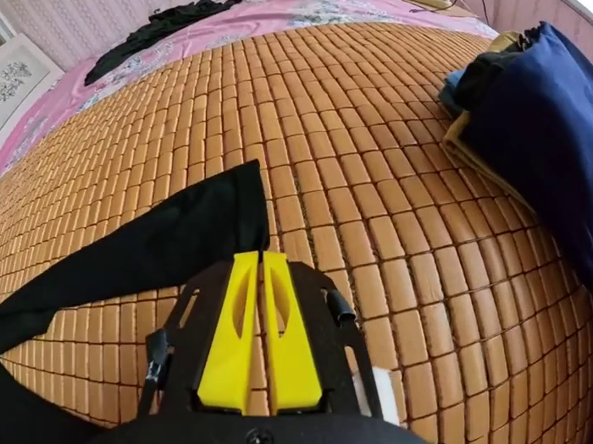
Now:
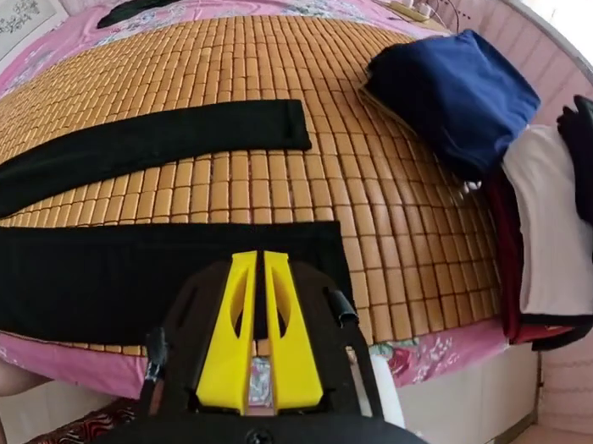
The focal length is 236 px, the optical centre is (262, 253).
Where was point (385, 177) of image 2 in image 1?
[508, 323]
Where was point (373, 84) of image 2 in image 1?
[473, 131]
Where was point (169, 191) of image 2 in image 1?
hidden
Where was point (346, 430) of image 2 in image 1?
on the gripper
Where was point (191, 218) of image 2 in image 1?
hidden
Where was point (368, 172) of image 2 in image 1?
[488, 323]
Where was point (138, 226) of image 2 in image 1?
hidden
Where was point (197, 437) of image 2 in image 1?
on the gripper
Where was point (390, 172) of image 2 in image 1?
[514, 309]
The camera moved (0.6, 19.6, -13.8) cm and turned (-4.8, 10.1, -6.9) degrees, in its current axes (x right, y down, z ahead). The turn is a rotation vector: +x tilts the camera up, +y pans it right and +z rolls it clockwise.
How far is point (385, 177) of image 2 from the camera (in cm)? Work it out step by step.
Same point in image 1: (508, 323)
Lens distortion: too large to triangulate
Estimated depth ≈ 32.4 cm
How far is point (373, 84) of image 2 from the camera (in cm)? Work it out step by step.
Same point in image 1: (473, 131)
Lens distortion: too large to triangulate
Estimated depth ≈ 33.8 cm
